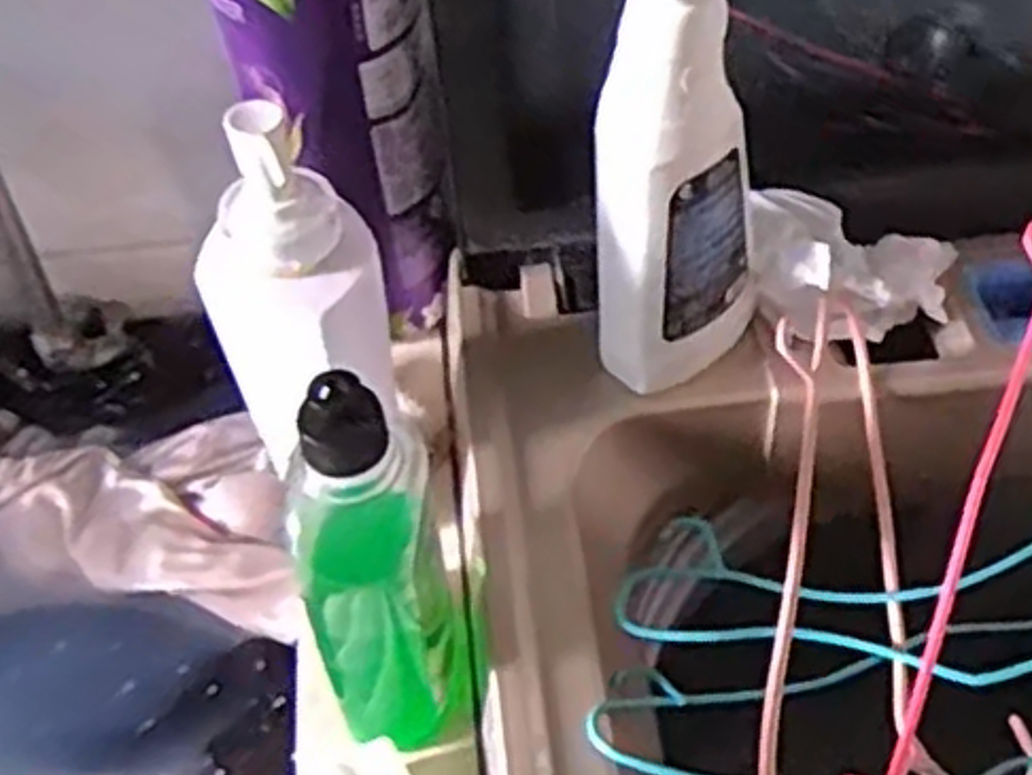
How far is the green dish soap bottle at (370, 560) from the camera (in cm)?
48.4
